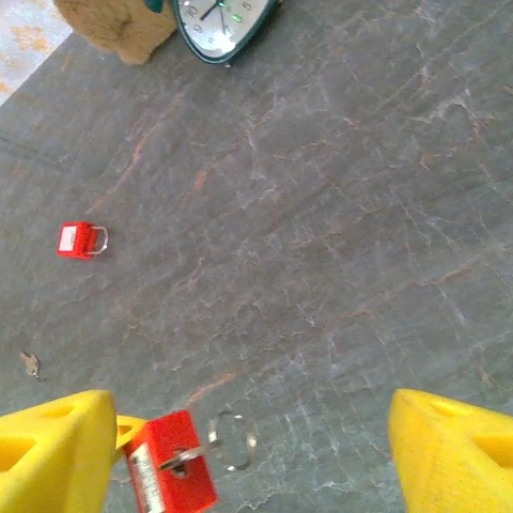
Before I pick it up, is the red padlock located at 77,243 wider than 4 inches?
No.

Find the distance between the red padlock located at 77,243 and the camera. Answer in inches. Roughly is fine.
18 inches.

